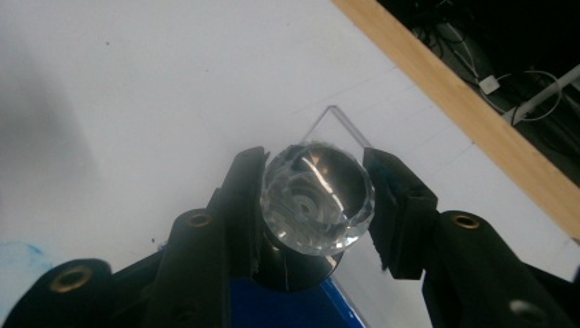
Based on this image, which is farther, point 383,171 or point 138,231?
point 138,231

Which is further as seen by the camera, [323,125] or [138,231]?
[323,125]

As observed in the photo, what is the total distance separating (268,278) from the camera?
109 mm

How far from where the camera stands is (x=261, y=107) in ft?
0.910

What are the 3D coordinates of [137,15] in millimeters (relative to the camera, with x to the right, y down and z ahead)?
(-154, -152, 300)

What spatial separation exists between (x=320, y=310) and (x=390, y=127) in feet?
0.618

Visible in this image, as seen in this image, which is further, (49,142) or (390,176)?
(49,142)

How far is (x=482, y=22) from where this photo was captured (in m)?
1.528

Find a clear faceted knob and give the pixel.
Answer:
(316,198)

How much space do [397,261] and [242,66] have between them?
0.260 m

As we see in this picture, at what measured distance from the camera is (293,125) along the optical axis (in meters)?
0.275

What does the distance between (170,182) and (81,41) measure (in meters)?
0.168

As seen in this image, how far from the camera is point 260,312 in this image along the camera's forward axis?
183 mm

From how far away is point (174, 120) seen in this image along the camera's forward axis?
0.251 m

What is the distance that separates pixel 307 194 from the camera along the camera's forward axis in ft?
0.296

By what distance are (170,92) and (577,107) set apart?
70.01 inches

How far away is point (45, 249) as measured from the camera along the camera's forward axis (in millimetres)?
188

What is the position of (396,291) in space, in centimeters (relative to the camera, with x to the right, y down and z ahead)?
(8.0, 9.5, 22.0)
